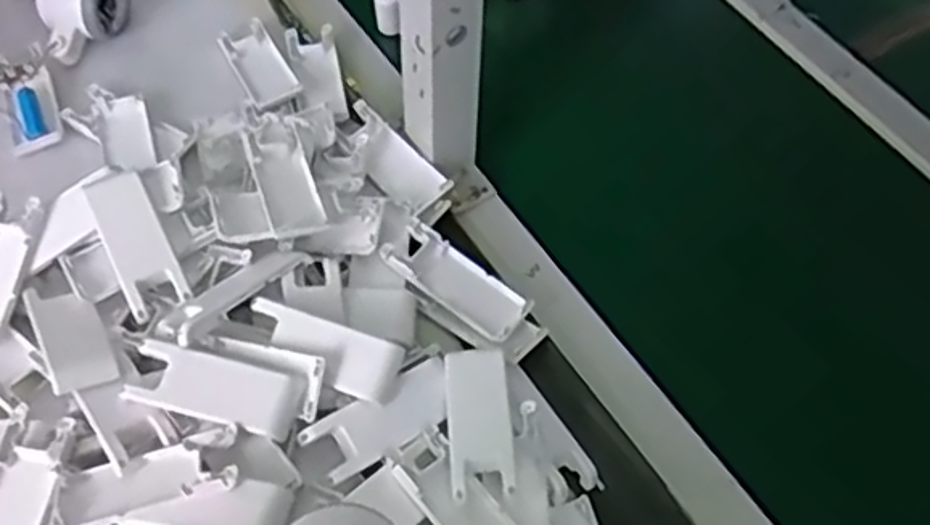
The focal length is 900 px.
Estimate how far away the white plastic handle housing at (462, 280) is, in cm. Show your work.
Edges: (384, 244), (509, 337)
Actual span ~ 10.7 cm
Span in the image = sqrt((509 - 384)**2 + (337 - 244)**2) = 156 px
Distance from the camera = focal length * actual span / span in the image = 900 * 10.7 / 156 = 61.7 cm
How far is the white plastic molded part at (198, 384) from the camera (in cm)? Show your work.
Edges: (125, 386), (290, 431)
Actual span ~ 10.3 cm
Span in the image = sqrt((290 - 125)**2 + (431 - 386)**2) = 171 px
Distance from the camera = focal length * actual span / span in the image = 900 * 10.3 / 171 = 54.2 cm
